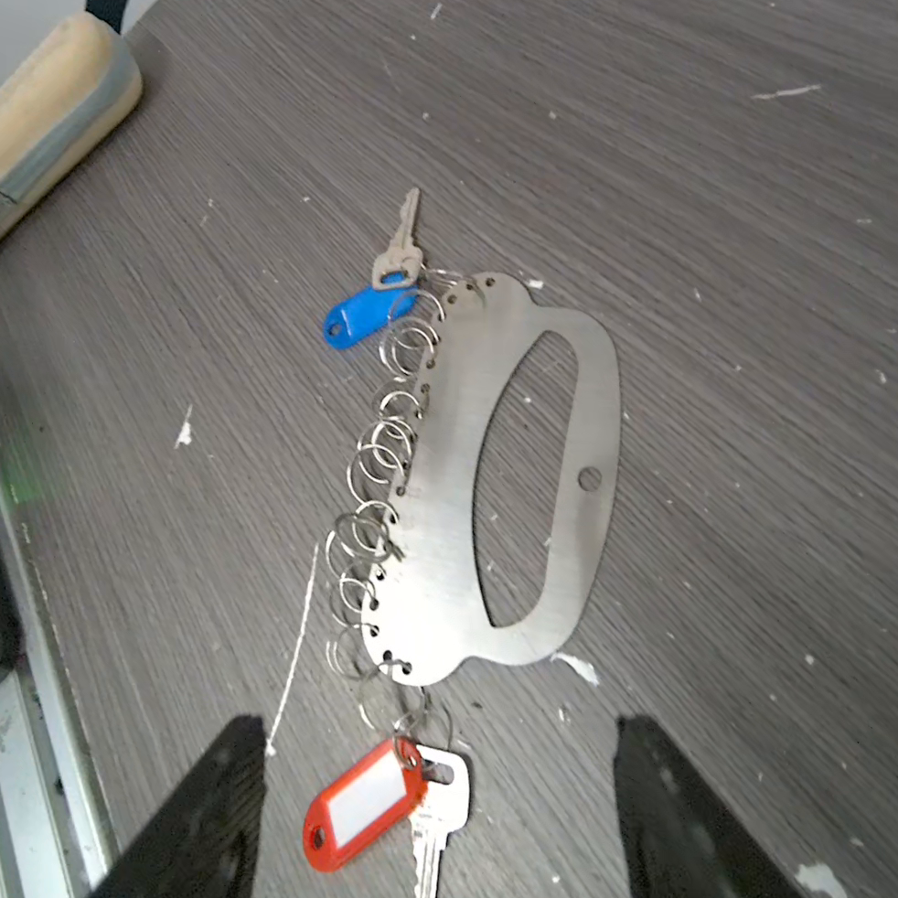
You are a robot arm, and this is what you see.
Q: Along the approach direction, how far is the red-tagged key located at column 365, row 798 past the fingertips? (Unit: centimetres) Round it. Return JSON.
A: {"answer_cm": 6}
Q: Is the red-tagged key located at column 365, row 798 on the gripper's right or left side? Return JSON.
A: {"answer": "left"}
